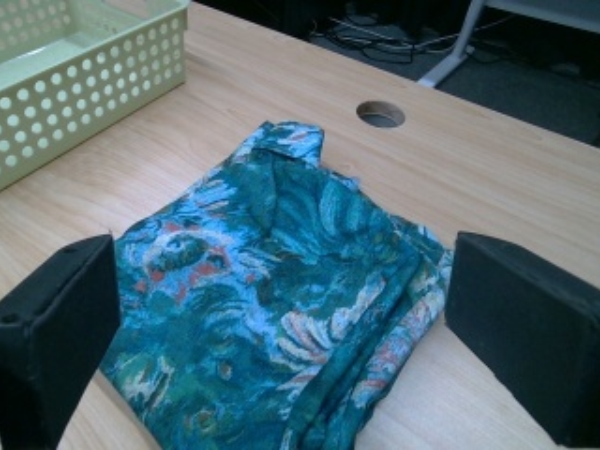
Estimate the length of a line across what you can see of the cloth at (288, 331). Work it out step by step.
Actual size ≈ 18.3 cm
Edges: (160, 211), (372, 410)
Size in the image = √((372 − 160)² + (410 − 211)²) = 291 px
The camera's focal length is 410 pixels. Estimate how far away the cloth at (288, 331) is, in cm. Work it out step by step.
Depth = focal length × actual size / size in the image = 410 × 18.3 / 291 = 25.8 cm
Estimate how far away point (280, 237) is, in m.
0.293
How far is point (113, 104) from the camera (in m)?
0.386
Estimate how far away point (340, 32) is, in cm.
200.8
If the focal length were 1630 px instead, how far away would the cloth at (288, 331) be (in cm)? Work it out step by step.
Depth = focal length × actual size / size in the image = 1630 × 18.3 / 291 = 102.5 cm
